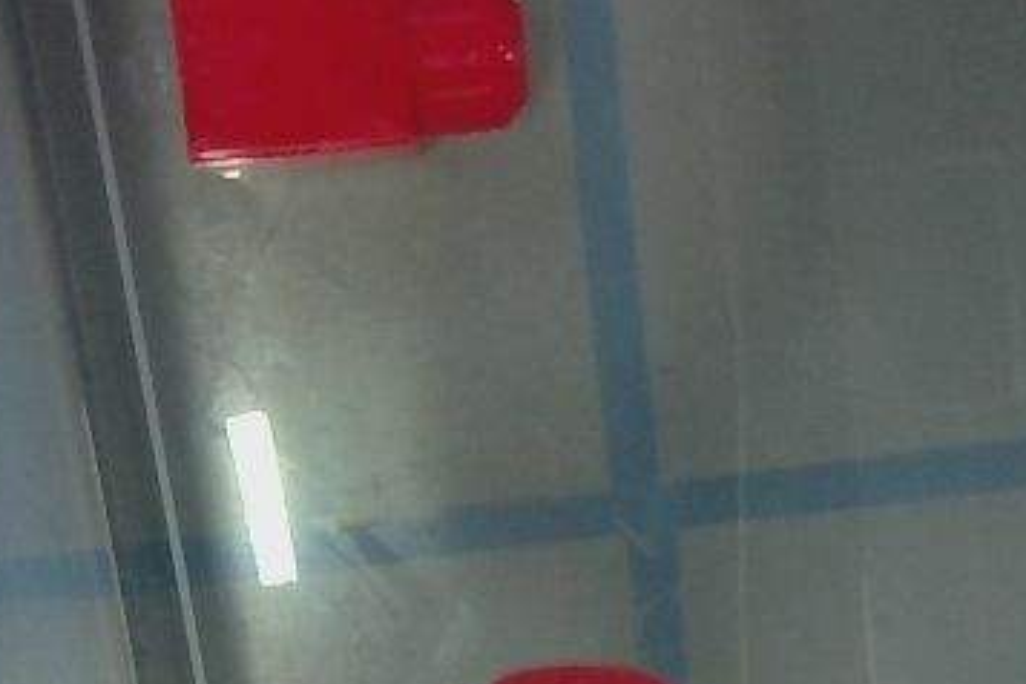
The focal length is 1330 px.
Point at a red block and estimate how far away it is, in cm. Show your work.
Location: (326, 56)
Edge pixels: (180, 68), (523, 37)
Apparent size = sqrt((523 - 180)**2 + (68 - 37)**2) = 344 px
Actual size ~ 5.7 cm
Distance from the camera = focal length * actual size / apparent size = 1330 * 5.7 / 344 = 22.0 cm
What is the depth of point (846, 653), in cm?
26.9
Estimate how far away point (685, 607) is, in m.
0.267
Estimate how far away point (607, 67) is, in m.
0.250
